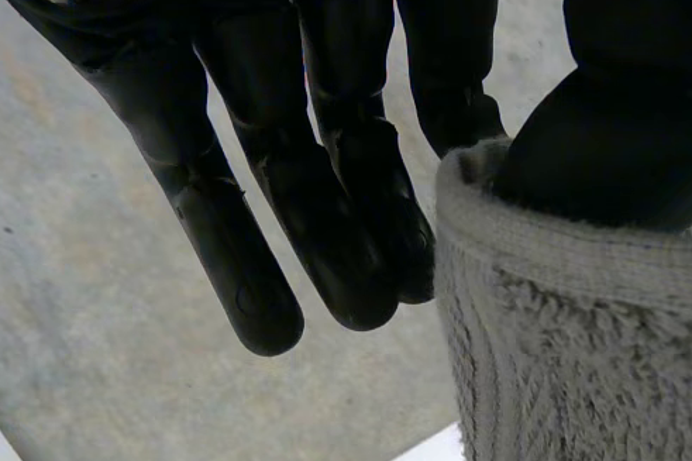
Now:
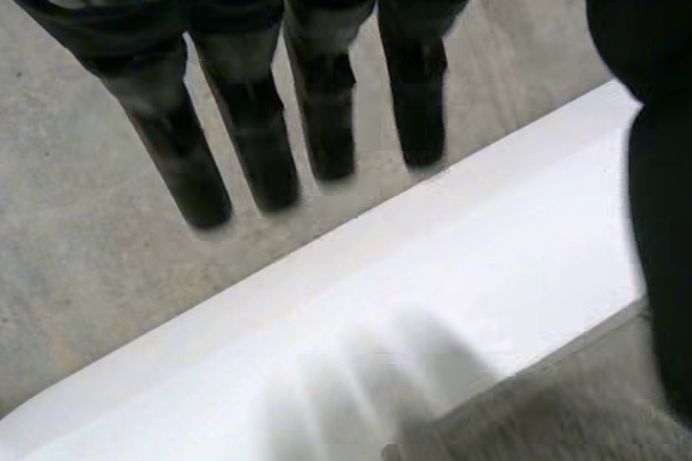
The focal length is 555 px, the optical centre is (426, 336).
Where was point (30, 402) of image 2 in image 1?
out of view
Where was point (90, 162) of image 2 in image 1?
[224, 433]
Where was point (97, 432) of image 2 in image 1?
out of view
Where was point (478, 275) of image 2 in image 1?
out of view
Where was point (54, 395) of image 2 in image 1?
out of view
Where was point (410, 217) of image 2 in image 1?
out of view
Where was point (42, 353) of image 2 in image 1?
out of view
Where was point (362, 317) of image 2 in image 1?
out of view
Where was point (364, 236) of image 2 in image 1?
out of view
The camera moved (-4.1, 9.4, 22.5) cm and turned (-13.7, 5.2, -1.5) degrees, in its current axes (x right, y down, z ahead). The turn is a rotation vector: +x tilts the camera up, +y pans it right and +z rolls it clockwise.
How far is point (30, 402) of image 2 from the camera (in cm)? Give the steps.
Same point in image 1: out of view, so can't triangulate
Estimated depth ≈ 47.8 cm
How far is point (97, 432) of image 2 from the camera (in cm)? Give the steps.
Same point in image 1: out of view, so can't triangulate
Estimated depth ≈ 34.1 cm
